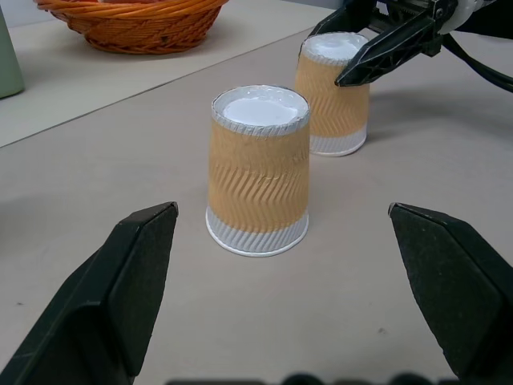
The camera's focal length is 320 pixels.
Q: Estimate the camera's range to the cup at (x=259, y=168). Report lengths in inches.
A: 6.8 inches
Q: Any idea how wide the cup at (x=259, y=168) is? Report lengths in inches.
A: 2.4 inches
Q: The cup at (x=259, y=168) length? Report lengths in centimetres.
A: 10.4 centimetres
